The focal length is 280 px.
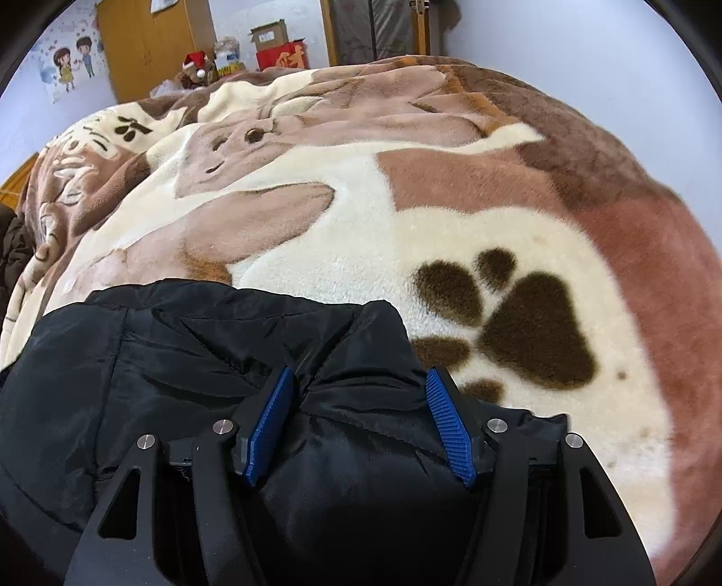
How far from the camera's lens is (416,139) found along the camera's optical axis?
0.276 meters

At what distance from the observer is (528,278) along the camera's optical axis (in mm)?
151

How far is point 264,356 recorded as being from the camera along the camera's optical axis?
5.33 inches

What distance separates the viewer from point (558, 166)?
0.632 feet

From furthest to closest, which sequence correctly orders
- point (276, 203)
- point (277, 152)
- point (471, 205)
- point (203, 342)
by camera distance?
point (277, 152), point (276, 203), point (471, 205), point (203, 342)

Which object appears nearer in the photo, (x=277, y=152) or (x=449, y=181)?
(x=449, y=181)

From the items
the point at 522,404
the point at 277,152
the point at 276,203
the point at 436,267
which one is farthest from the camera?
the point at 277,152

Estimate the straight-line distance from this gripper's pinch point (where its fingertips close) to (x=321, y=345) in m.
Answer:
0.026

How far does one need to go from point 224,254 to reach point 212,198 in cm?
11.8

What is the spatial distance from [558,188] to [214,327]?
0.280 m

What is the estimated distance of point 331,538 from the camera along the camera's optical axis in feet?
0.221

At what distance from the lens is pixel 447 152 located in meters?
0.240

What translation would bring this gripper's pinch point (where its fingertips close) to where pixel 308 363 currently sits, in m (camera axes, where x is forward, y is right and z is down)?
(0.001, -0.026, -0.008)

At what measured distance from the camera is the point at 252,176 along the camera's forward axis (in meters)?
0.277

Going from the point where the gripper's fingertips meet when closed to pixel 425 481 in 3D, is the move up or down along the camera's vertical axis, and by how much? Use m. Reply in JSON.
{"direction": "down", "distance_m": 0.029}

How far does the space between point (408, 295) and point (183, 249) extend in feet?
0.684

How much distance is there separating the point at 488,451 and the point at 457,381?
0.066 meters

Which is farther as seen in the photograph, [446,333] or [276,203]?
[276,203]

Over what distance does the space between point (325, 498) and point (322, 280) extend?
0.423 ft

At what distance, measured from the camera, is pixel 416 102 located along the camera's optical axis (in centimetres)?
36.8

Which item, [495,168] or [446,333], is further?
[495,168]

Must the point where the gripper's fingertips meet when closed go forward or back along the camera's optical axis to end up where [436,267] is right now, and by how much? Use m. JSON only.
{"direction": "forward", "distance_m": 0.040}

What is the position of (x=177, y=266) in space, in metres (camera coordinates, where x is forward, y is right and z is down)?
(0.210, -0.164, -0.033)

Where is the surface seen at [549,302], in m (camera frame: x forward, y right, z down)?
(0.138, 0.114, 0.000)

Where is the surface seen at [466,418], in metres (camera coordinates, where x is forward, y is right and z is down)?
(0.079, 0.034, 0.037)

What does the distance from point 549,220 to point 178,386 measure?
0.267 m

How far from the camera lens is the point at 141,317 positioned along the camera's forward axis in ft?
0.463
